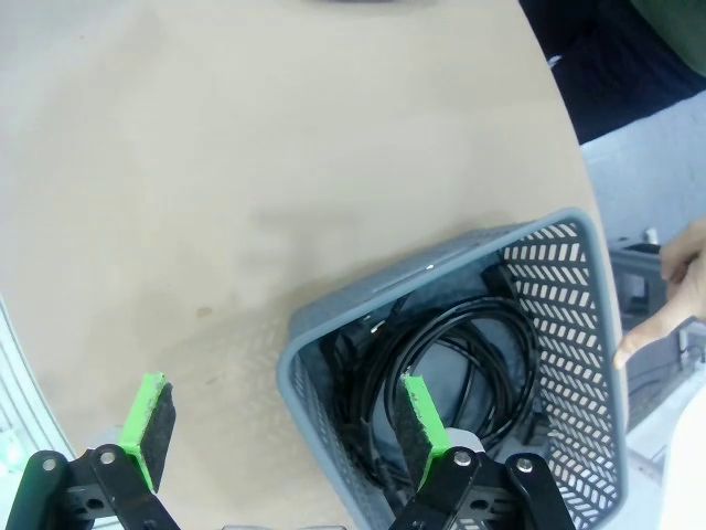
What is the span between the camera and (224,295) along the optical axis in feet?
1.026

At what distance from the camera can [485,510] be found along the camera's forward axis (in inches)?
3.37

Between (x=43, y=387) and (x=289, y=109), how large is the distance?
334 mm

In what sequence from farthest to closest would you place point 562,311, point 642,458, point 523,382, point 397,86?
point 642,458 → point 523,382 → point 397,86 → point 562,311

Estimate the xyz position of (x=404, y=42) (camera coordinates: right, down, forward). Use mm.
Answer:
(47, -215, 327)

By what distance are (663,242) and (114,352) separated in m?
2.035

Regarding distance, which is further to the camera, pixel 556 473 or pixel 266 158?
pixel 556 473

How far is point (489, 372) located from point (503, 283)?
0.271 feet

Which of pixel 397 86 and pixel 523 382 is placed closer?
pixel 397 86

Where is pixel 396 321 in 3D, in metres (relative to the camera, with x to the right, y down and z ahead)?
(0.035, 0.038, 0.324)

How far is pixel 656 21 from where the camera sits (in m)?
0.374

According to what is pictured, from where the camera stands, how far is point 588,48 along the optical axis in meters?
0.551

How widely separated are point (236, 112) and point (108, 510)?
30.0cm

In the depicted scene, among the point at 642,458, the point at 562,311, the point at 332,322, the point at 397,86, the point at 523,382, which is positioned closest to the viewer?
the point at 332,322

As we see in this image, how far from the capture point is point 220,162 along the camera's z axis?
0.995 ft

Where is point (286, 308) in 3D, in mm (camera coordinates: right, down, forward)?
(-55, 27, 324)

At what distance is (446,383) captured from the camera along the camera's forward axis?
35.8cm

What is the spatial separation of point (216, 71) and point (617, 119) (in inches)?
26.90

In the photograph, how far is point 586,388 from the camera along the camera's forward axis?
0.297m

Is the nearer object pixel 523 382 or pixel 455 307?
pixel 455 307

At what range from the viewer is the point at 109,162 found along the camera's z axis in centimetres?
28.2

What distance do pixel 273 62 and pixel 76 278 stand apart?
0.812 feet

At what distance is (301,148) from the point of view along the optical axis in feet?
1.038
